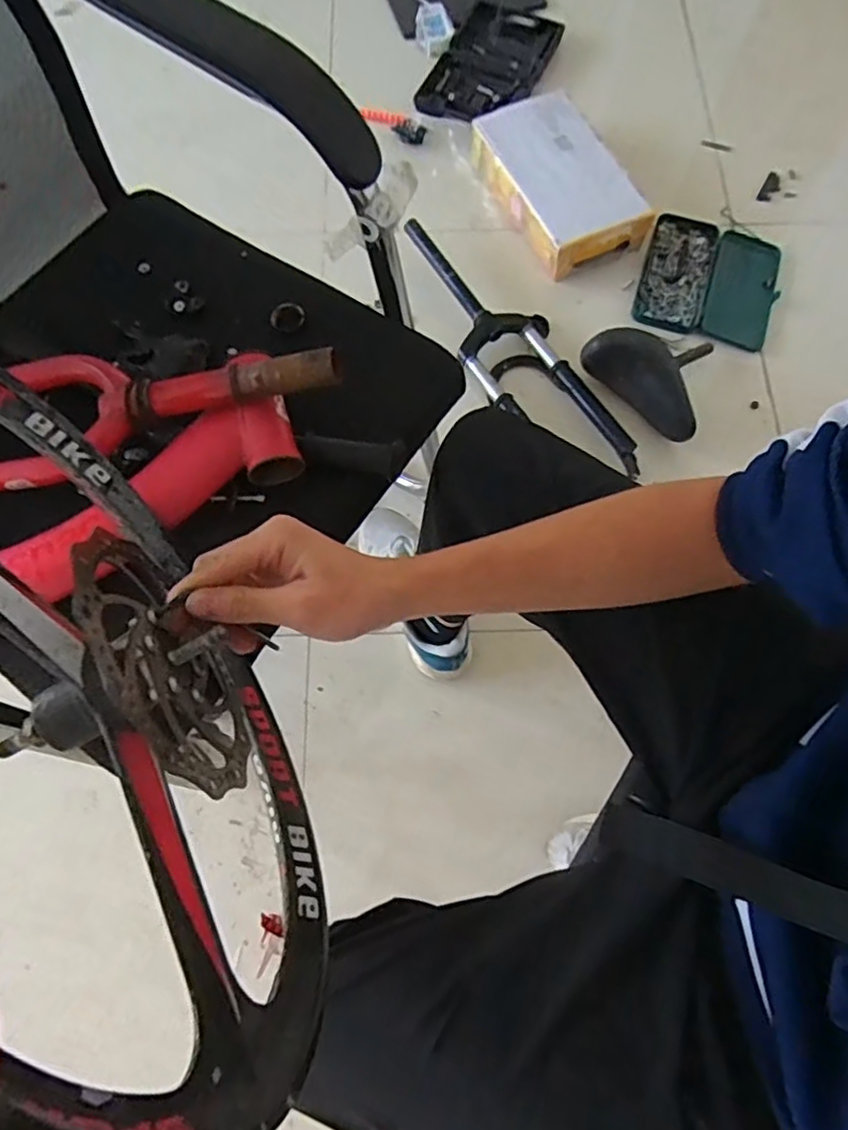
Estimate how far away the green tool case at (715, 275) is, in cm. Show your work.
Endpoints: (643, 263), (777, 299)
Actual size ≈ 26.2 cm
Size in pixels = √((777 − 643)² + (299 − 263)²) = 139 px
Focal length ≈ 640 px
Depth = focal length × actual size ÷ size in pixels = 640 × 26.2 ÷ 139 = 120.6 cm
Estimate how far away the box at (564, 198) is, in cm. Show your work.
Endpoints: (502, 107), (610, 253)
Actual size ≈ 34.4 cm
Size in pixels = √((610 − 502)² + (253 − 107)²) = 182 px
Depth = focal length × actual size ÷ size in pixels = 640 × 34.4 ÷ 182 = 121.0 cm
